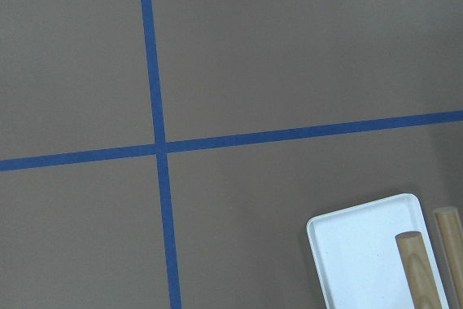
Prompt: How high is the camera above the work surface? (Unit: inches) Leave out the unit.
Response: 13.9

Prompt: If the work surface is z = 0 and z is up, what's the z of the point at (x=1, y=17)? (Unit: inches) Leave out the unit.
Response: 0.0

